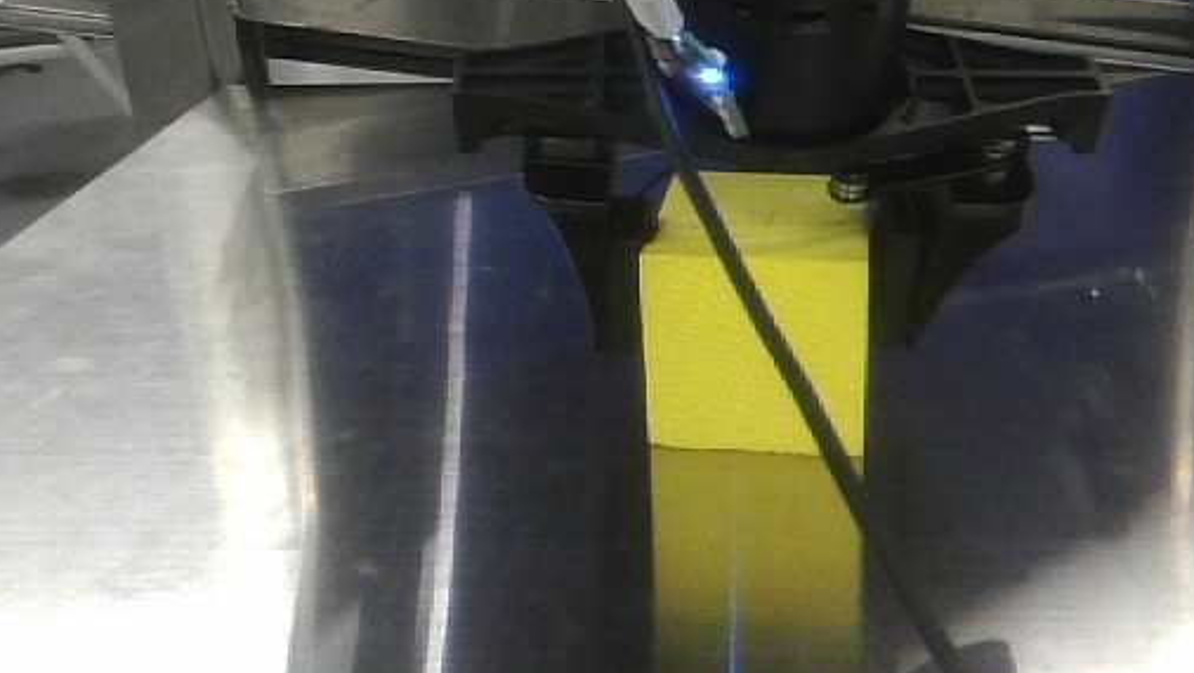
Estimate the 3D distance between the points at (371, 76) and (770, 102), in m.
0.525
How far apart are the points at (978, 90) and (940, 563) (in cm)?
14.7
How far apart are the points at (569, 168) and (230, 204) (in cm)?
46.7
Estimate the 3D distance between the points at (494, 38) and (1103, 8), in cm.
36.2
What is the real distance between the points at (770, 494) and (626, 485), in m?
0.052
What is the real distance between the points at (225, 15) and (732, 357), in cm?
47.1
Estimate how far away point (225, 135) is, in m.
0.672
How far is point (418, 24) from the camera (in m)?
0.655
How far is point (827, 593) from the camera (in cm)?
33.7
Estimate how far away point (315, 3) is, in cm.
65.6
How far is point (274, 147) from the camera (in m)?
0.680
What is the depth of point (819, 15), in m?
0.248
